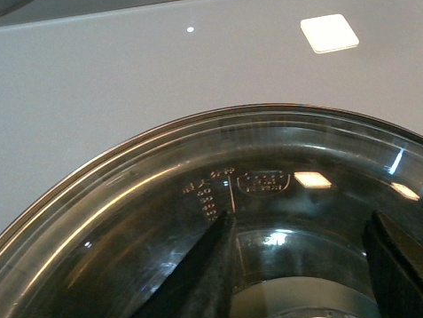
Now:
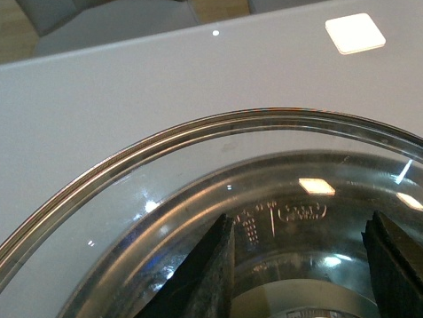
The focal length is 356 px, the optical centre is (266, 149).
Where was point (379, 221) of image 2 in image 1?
on the gripper
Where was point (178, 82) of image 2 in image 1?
[143, 61]
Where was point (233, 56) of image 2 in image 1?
[202, 37]
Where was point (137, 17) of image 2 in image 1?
[105, 2]
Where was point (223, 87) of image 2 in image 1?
[190, 67]
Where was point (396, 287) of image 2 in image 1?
on the gripper
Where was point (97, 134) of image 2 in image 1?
[51, 113]
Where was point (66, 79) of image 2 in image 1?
[18, 55]
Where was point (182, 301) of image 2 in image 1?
on the gripper
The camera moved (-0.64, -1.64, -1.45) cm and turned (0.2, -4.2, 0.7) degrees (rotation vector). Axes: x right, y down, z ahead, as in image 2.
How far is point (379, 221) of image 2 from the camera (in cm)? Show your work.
In image 1: it moves with the camera, so can't triangulate
Depth by eye ≈ 9.0 cm
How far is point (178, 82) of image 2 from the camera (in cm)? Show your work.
In image 1: (143, 61)
Lens distortion: small
Without the rotation = (143, 61) rotated by (-0.2, 4.2, -0.7) degrees = (171, 66)
Disparity in y = 66 - 82 = -16 px
Pixels from centre = 66 - 149 = -83 px
Depth = (focal length × move down - pixels from centre × move ahead) / disparity = (356 × (-1.64) - (-83) × (-1.45)) / (-16) = (-583.84 - 120.35) / (-16) = -704.19 / (-16) = 44.0 cm
